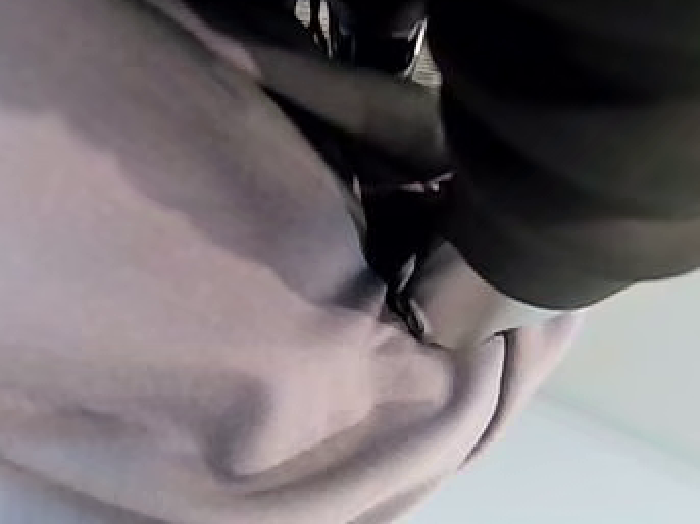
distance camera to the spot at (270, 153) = 0.09 m.
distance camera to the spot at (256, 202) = 0.09 m.
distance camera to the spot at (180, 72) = 0.08 m.
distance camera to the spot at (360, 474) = 0.10 m.
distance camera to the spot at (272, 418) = 0.09 m.
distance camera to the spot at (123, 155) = 0.08 m.
